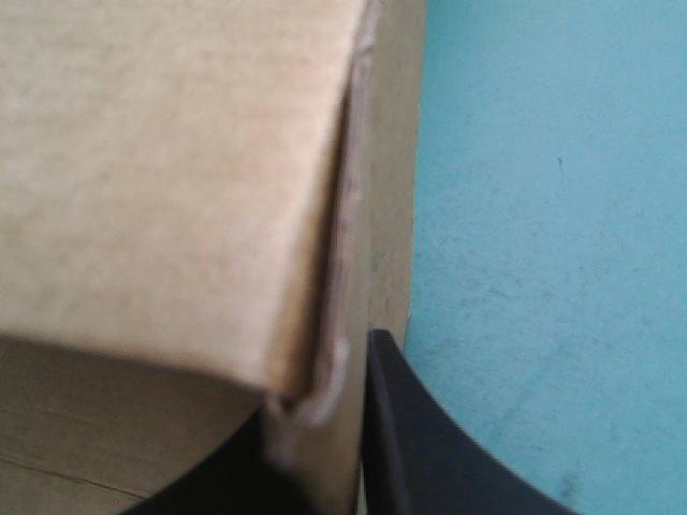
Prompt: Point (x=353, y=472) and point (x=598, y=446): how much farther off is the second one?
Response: 4.4 in

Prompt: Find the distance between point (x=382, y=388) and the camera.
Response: 3.6 in

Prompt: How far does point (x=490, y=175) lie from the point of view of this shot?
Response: 9.8 in

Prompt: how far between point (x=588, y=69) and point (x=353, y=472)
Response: 9.6 in

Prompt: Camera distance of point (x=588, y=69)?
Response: 10.4 in

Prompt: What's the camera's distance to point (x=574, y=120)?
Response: 10.0 in

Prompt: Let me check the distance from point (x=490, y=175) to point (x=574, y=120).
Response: 1.9 in

